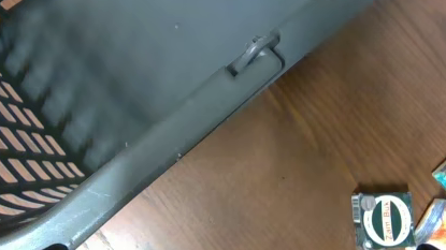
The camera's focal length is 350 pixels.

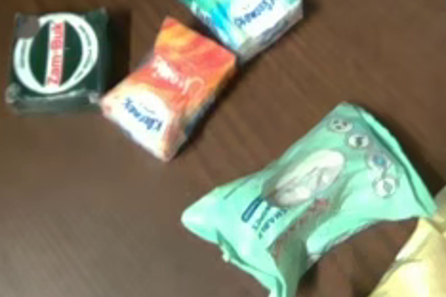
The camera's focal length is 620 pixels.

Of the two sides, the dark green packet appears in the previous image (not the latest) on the right.
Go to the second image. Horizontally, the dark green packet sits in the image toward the left.
